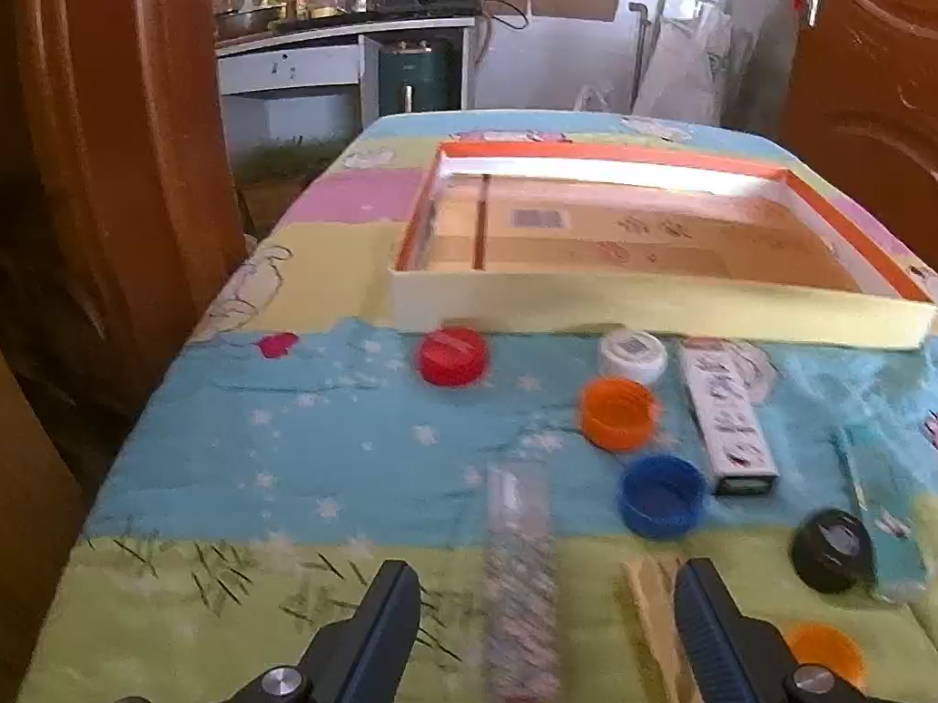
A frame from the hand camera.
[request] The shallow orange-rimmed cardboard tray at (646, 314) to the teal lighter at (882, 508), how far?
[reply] Roughly 13.8 centimetres in a straight line.
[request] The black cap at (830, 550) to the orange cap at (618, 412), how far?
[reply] Roughly 9.6 centimetres in a straight line.
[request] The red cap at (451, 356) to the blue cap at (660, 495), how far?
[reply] Roughly 10.4 centimetres in a straight line.
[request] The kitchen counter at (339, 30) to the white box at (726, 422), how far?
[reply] Roughly 170.3 centimetres in a straight line.
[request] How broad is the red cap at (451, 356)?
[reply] That'd be about 3.2 centimetres.
